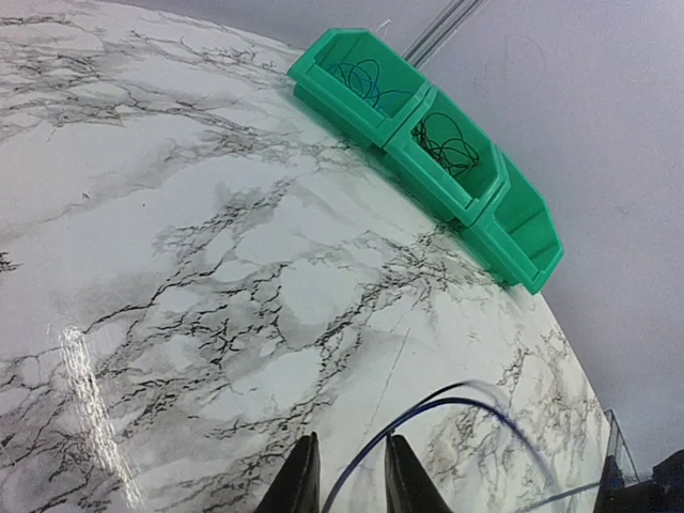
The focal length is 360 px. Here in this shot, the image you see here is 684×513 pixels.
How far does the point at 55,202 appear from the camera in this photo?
14.0cm

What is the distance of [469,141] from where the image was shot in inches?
18.09

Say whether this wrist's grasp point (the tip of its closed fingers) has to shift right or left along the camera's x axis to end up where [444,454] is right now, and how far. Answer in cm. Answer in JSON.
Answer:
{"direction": "right", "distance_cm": 6.0}

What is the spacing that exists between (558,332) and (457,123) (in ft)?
1.07

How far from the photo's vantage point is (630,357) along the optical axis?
439 mm

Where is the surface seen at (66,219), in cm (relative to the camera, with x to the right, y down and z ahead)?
(-14.0, -2.2, 14.1)

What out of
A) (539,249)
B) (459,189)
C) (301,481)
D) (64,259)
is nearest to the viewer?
(301,481)

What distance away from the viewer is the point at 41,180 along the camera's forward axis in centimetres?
13.9

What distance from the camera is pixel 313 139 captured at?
12.64 inches

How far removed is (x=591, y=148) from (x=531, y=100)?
125 millimetres

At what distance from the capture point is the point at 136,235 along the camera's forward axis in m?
0.16

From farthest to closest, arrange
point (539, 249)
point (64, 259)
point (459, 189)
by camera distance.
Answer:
point (539, 249)
point (459, 189)
point (64, 259)

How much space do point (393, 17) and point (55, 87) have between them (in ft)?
1.74

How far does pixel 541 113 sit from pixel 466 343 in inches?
16.82

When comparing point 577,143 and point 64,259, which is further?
point 577,143

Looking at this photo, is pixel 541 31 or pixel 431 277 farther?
pixel 541 31

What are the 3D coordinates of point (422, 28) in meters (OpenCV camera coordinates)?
(0.136, -0.433, 0.558)

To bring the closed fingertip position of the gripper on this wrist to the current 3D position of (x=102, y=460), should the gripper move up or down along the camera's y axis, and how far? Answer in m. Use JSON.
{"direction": "down", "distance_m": 0.022}

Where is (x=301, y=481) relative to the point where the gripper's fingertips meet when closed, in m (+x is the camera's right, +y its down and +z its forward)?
(-0.011, -0.006, -0.025)

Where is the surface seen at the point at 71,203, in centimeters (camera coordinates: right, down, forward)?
(-14.3, -3.1, 14.6)

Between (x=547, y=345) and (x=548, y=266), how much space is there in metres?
0.10

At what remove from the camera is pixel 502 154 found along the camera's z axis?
1.485ft

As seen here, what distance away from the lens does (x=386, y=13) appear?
1.626 ft

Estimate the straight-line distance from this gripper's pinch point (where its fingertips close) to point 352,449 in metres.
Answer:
0.09

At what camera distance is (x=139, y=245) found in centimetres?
16.2

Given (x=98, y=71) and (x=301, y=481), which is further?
(x=98, y=71)

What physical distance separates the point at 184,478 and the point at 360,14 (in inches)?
23.88
